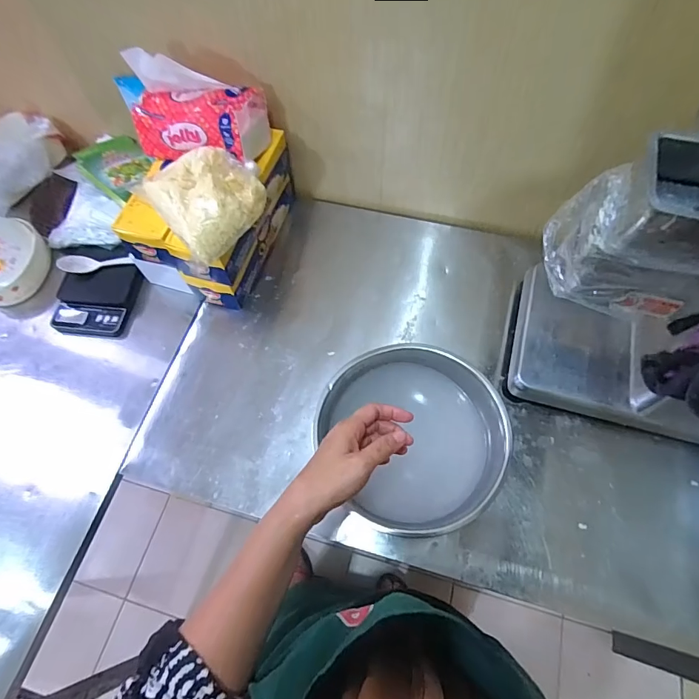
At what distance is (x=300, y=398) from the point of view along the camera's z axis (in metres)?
0.688

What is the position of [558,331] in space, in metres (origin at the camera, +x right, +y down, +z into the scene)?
(0.321, -0.028, 0.655)

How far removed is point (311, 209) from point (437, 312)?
1.224ft

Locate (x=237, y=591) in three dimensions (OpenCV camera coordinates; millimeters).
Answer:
(-94, 203, 358)

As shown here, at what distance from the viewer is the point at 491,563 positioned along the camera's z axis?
581mm

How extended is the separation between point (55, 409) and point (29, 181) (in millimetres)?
564

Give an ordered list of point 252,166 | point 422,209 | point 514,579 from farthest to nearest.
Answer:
point 422,209
point 252,166
point 514,579

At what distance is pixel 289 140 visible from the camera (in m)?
0.766

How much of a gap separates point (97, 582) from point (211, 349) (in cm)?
88.1

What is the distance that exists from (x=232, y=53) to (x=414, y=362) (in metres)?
0.545

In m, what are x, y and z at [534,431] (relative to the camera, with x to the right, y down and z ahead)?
(0.284, 0.125, 0.654)

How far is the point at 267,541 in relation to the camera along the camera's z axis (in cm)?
37.1

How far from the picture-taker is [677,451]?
62.5 centimetres

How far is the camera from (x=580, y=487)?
2.036ft

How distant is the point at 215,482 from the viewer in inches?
25.15

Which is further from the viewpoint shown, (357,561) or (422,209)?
(357,561)

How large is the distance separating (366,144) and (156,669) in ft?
2.442

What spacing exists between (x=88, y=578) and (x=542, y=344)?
4.133ft

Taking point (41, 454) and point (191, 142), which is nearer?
point (191, 142)

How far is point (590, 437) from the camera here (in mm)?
648

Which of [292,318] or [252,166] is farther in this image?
[292,318]

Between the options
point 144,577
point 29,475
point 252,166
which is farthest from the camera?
point 144,577

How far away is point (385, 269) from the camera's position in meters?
0.800
